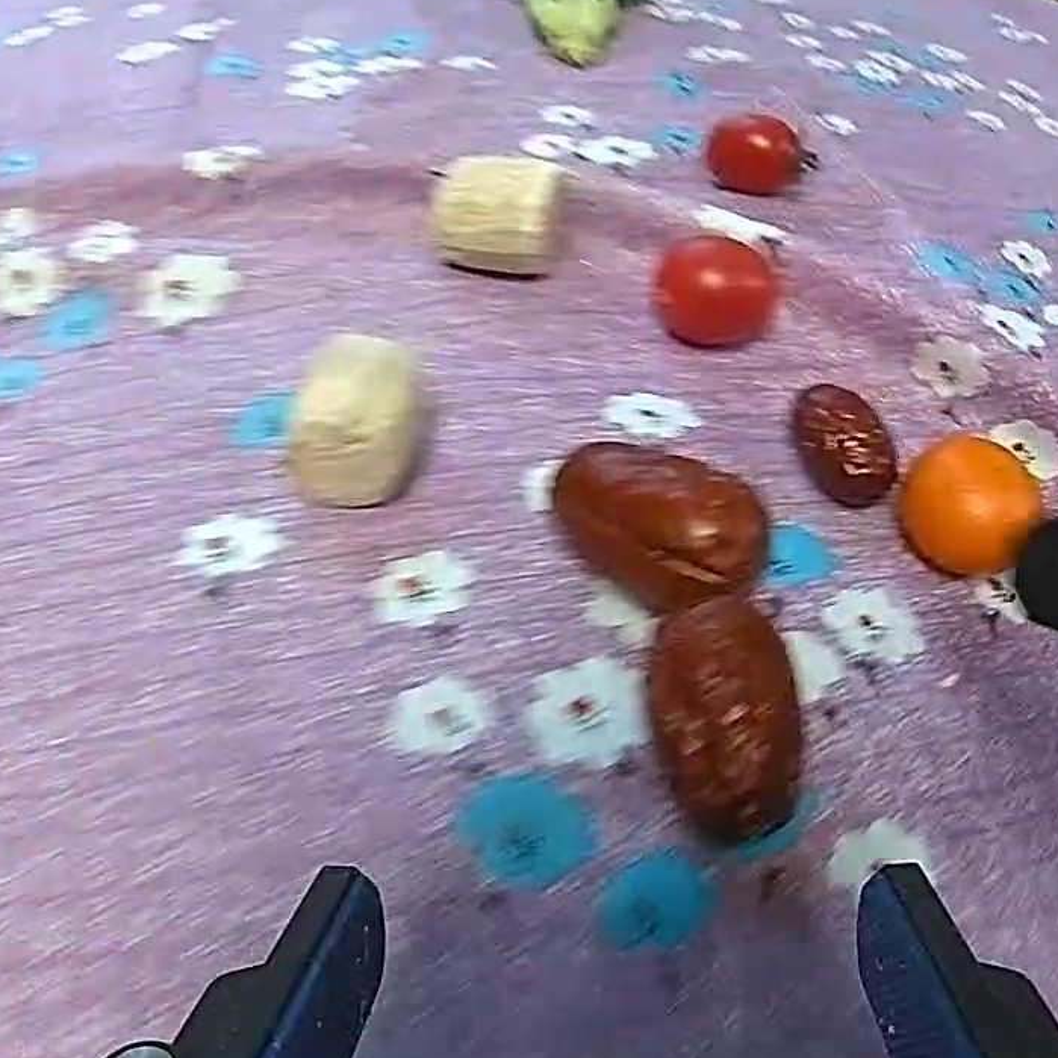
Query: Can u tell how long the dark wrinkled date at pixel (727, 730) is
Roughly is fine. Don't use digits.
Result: Forty-two millimetres.
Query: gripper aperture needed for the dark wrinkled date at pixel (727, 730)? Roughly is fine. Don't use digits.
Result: Twenty-six millimetres.
